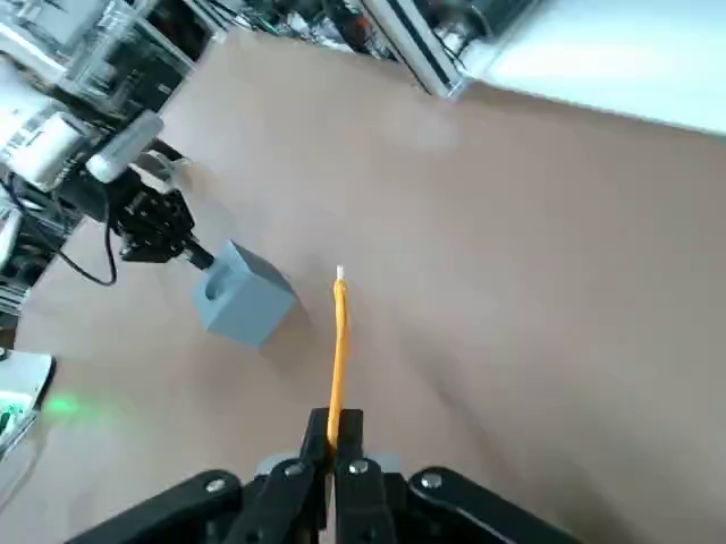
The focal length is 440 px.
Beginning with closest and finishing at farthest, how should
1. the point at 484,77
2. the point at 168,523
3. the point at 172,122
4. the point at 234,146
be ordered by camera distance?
the point at 168,523
the point at 484,77
the point at 234,146
the point at 172,122

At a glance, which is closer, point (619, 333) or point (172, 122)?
point (619, 333)

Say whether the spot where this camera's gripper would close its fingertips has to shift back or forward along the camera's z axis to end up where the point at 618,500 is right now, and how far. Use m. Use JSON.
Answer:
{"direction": "forward", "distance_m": 0.120}

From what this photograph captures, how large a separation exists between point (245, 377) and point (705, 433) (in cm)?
46.9

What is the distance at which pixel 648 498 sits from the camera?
0.878 feet

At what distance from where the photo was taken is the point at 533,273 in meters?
0.38

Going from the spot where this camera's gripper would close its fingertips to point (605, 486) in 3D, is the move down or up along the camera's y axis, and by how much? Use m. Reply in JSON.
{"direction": "down", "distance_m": 0.084}

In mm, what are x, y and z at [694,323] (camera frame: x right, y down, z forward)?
(221, 33, 292)

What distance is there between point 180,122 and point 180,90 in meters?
0.26

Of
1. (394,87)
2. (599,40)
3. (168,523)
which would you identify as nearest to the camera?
(168,523)

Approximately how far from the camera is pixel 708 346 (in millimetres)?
282

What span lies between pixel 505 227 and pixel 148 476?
56.9 cm

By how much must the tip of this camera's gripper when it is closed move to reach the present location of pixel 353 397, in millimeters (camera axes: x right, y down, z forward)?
(-3, 70, 286)

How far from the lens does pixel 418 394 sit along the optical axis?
0.40m

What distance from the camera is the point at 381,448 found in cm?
39.6

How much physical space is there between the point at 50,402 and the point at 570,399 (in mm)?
1046

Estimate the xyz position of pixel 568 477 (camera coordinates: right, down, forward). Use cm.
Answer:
(13.9, 13.9, 29.7)

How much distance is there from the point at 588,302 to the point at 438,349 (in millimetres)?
133

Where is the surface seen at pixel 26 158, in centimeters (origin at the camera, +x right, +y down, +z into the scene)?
(-33.5, -11.5, 43.2)

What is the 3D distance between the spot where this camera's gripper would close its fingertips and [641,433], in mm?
233

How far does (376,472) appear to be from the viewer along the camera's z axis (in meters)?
0.10

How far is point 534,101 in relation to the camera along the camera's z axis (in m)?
0.47

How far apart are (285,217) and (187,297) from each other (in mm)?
239

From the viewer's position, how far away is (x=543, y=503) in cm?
30.0

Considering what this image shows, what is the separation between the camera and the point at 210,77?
1272 millimetres

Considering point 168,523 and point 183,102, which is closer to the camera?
point 168,523

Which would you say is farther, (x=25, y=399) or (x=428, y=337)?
(x=25, y=399)
